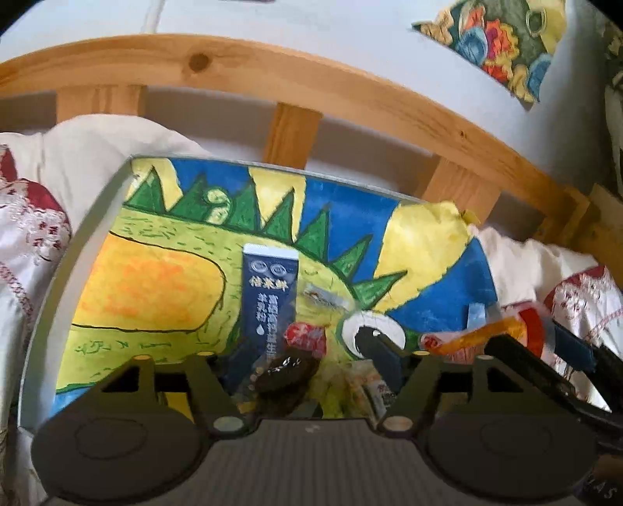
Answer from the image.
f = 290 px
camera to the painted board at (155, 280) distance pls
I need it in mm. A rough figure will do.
Its depth is about 196 mm.
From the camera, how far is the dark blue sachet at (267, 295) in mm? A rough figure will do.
That's 206 mm.
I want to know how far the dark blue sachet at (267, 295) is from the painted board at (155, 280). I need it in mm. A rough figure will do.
Looks like 88 mm.
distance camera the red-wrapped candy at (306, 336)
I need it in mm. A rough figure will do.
It's 184 mm away.
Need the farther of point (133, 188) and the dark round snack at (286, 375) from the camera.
My answer is point (133, 188).
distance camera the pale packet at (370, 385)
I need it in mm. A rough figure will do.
158 mm or so.
